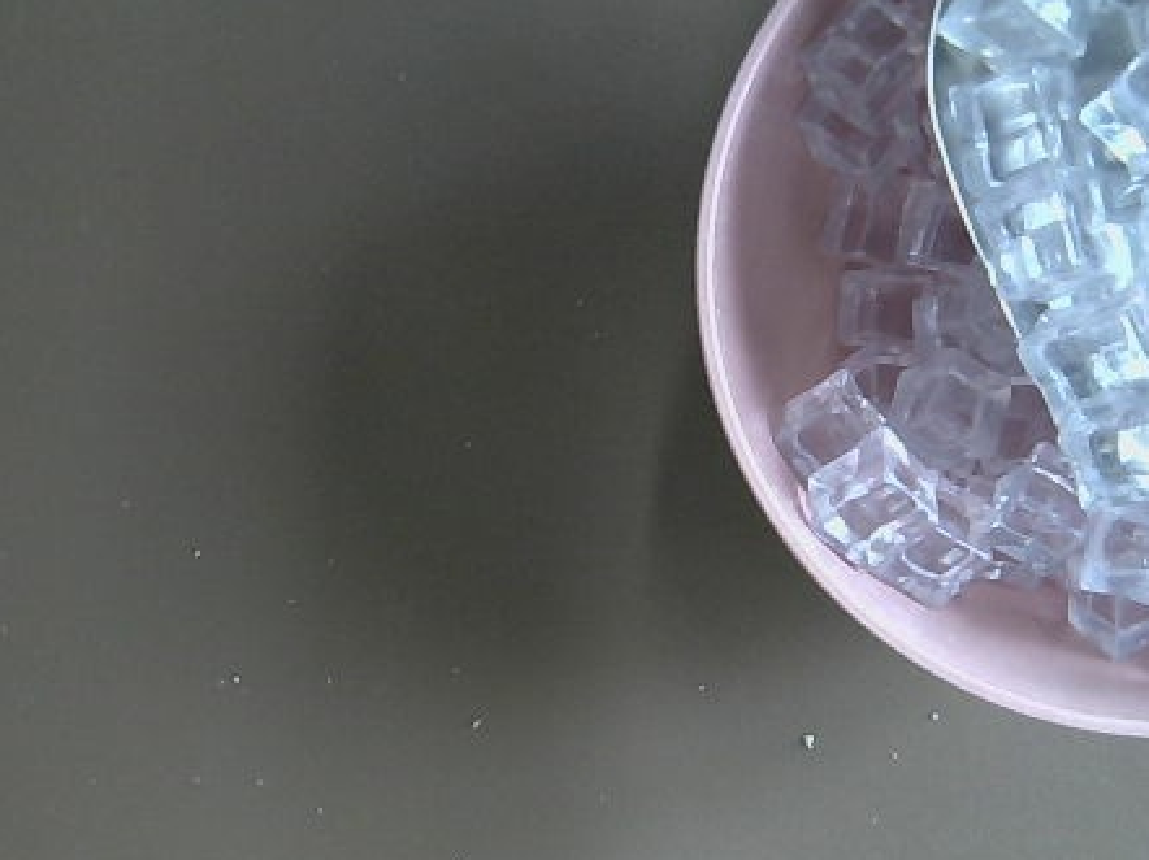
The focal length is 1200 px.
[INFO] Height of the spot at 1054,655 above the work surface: 6.0 centimetres.
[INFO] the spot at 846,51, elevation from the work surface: 6.5 centimetres.
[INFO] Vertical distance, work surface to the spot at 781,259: 3.7 centimetres.
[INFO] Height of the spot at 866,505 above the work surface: 6.6 centimetres.
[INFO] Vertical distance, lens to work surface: 35.4 centimetres.
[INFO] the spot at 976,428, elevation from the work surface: 5.6 centimetres.
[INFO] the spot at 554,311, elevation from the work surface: 0.0 centimetres.
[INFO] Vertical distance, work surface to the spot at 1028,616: 4.8 centimetres.
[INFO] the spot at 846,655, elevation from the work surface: 0.0 centimetres.
